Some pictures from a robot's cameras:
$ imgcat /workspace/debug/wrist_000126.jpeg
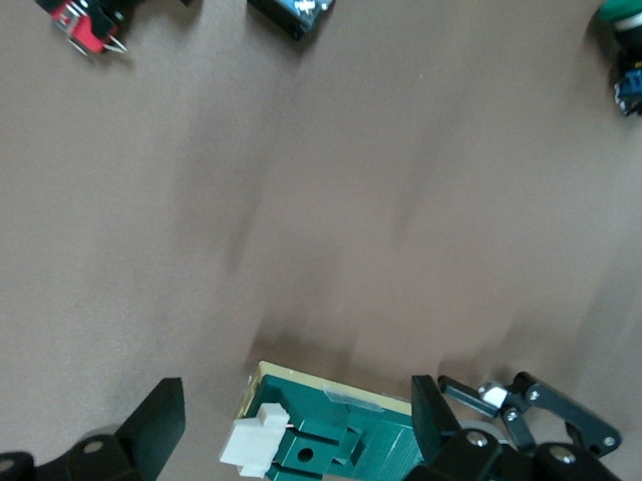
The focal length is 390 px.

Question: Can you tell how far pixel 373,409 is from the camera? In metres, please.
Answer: Approximately 0.238 m

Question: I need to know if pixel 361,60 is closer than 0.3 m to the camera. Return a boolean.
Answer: True

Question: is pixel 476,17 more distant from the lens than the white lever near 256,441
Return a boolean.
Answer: True

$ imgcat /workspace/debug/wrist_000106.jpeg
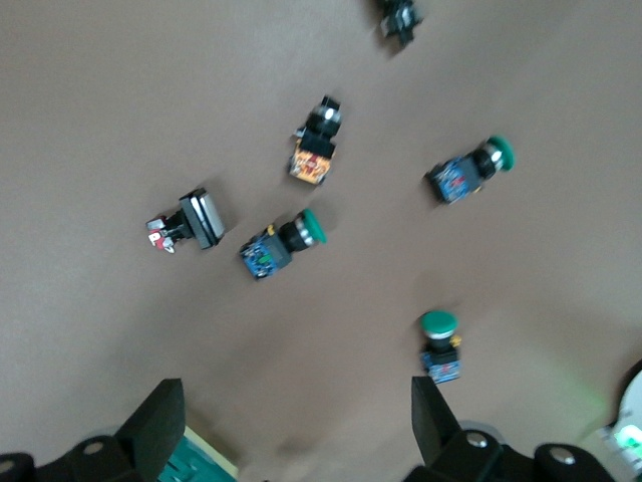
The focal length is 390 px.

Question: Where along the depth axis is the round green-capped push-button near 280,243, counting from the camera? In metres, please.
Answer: Approximately 0.361 m

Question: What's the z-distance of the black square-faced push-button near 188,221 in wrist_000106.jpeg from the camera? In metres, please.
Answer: Approximately 0.340 m

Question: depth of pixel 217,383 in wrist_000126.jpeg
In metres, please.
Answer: Approximately 0.231 m

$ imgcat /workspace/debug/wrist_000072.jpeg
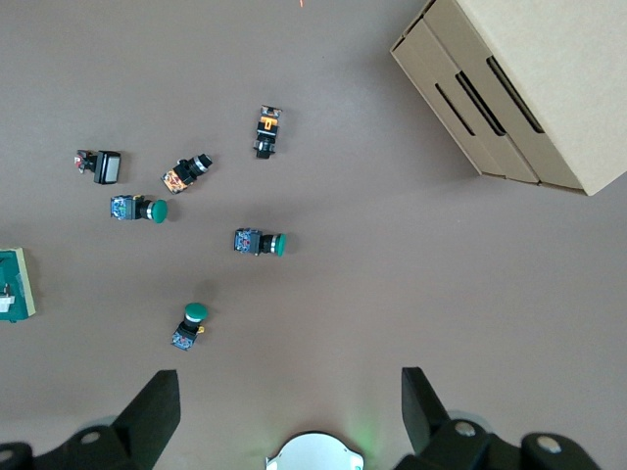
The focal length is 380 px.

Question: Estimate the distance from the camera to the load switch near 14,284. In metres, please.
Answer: Approximately 0.619 m

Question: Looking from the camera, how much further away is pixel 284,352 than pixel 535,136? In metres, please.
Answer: Approximately 0.308 m

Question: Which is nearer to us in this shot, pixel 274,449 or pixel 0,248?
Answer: Pixel 0,248

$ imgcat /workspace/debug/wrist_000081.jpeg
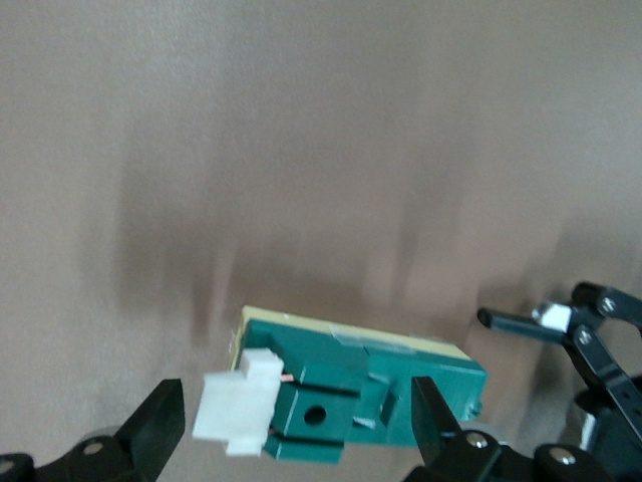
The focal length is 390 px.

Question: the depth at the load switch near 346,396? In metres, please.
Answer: Approximately 0.149 m

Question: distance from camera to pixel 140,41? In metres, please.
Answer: Approximately 0.149 m

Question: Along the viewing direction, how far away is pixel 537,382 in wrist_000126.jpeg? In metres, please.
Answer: Approximately 0.244 m

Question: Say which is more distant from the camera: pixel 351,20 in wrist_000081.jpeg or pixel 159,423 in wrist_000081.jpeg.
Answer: Pixel 351,20 in wrist_000081.jpeg

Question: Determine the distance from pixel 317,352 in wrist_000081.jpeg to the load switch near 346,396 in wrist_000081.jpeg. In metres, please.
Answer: Approximately 0.020 m

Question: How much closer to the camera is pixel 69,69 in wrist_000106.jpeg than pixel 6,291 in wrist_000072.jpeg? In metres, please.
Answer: 0.292 m

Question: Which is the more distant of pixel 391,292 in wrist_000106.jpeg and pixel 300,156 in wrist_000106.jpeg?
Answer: Pixel 391,292 in wrist_000106.jpeg

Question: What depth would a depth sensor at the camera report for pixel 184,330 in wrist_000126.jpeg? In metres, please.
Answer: Approximately 0.219 m

